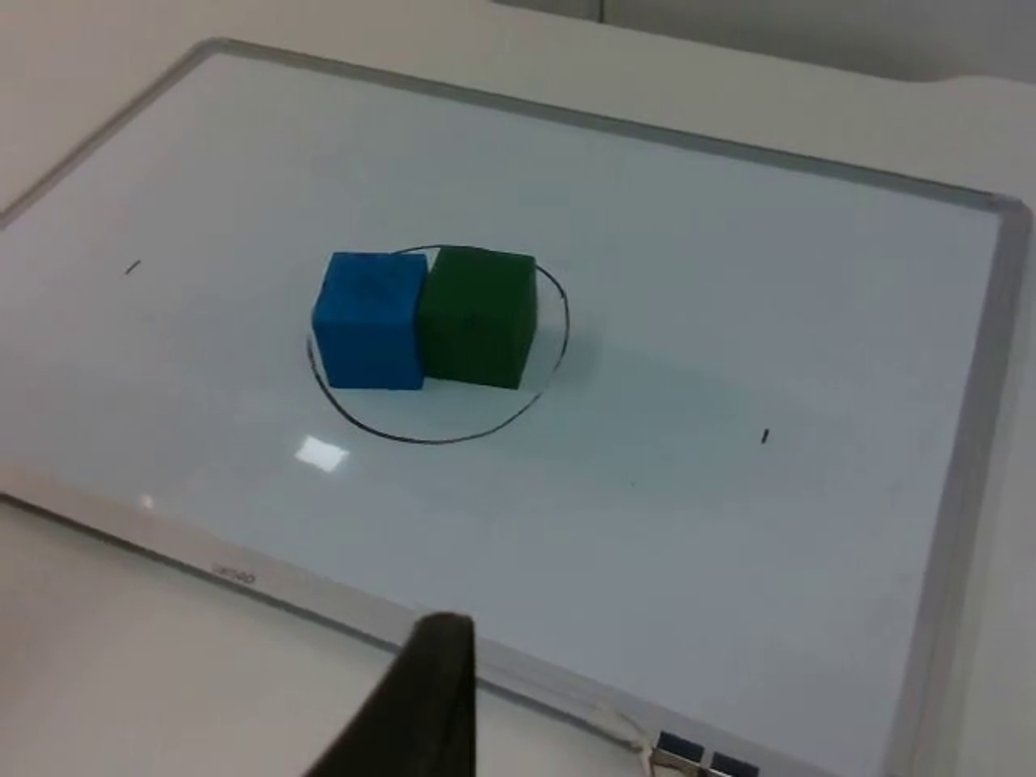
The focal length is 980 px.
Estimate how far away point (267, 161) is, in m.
0.643
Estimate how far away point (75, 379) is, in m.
0.525
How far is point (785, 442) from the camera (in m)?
0.468
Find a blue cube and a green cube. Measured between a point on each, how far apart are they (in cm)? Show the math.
Blue cube: pixel (365, 311), depth ≈ 46.8 cm
Green cube: pixel (476, 308), depth ≈ 46.5 cm
Offset across the image ≈ 5.3 cm
Depth offset = 46.8 − 46.5 = 0.3 cm
Straight-line distance = √(offset across the image² + depth offset²) = √(5.3² + 0.3²) = 5.3 cm
